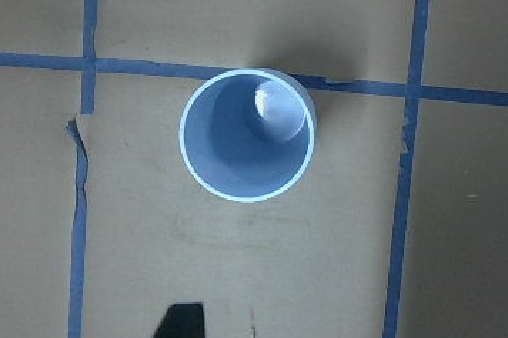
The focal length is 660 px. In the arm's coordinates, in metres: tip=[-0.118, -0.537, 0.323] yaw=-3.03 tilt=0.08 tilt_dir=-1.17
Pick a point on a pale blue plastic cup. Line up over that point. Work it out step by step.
Pale blue plastic cup: at (247, 129)
Where the gripper would land: (381, 143)
Error right in the image ~ -0.097 m
Error up in the image ~ 0.013 m
Image right, in the arm's axes = (cos(yaw), sin(yaw)) = (cos(-3.03), sin(-3.03)) = (-0.994, -0.111)
Image up, in the arm's axes = (-sin(yaw), cos(yaw)) = (0.111, -0.994)
Move = error right * image right + error up * image up = -0.097 * (-0.994, -0.111) + 0.013 * (0.111, -0.994) = (0.098, -0.002) m
Target = tip + move = (-0.118, -0.537) + (0.098, -0.002) = (-0.020, -0.539) m
Length of the move = sqrt(0.098**2 + (-0.002)**2) = 0.098 m
Lined up already (within 0.02 m)? 0.098 >= 0.02, so no
